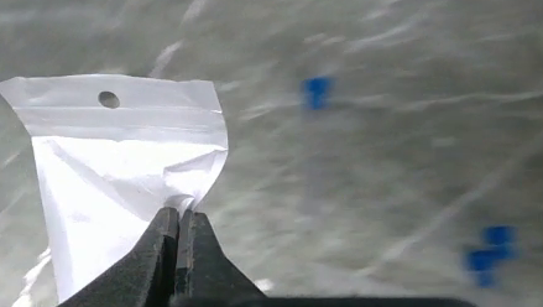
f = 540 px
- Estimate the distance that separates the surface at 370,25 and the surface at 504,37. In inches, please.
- Approximately 3.0 inches
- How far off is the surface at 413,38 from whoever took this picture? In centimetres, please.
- Approximately 32.0 centimetres
